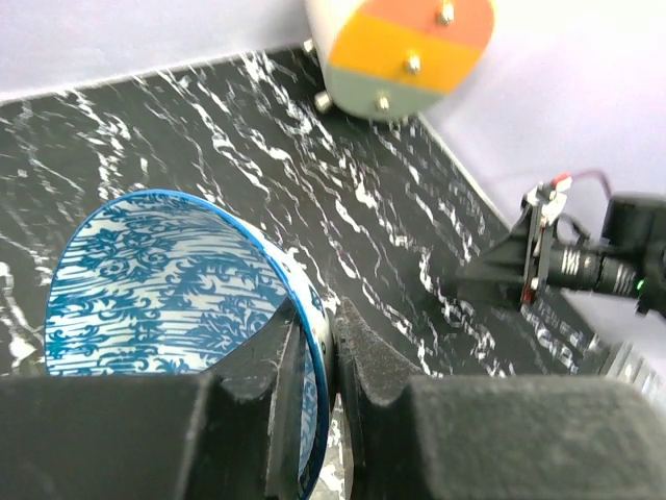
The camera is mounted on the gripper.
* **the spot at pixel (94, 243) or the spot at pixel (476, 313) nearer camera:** spot at pixel (94, 243)
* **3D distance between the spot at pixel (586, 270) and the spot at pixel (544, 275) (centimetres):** 5
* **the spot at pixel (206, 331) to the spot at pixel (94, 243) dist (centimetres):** 6
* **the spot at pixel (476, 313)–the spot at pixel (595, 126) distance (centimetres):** 34
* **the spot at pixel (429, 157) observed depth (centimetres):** 71
